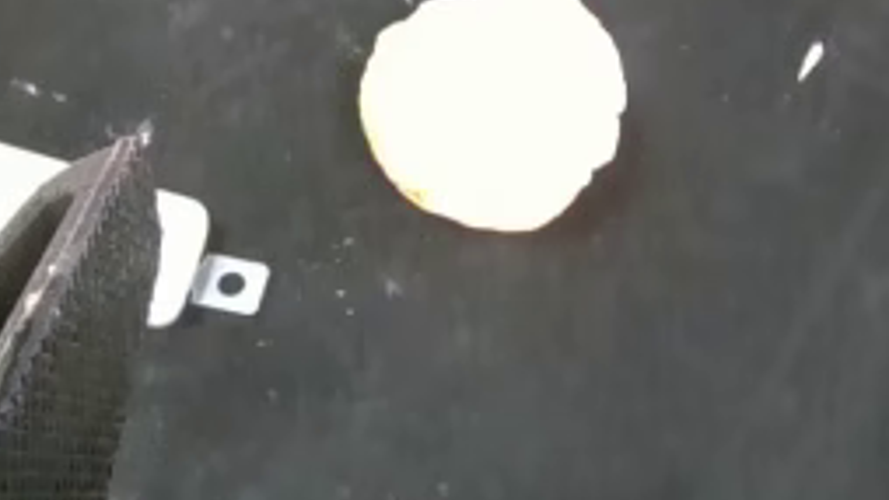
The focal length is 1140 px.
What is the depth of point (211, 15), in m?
0.36
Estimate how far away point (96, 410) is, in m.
0.10
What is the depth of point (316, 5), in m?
0.37
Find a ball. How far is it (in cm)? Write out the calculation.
Location: (488, 103)
Edges: (362, 106), (624, 106)
Apparent span = 624 - 362 = 262 px
Actual span ~ 7.9 cm
Distance from the camera = focal length * actual span / apparent span = 1140 * 7.9 / 262 = 34.4 cm
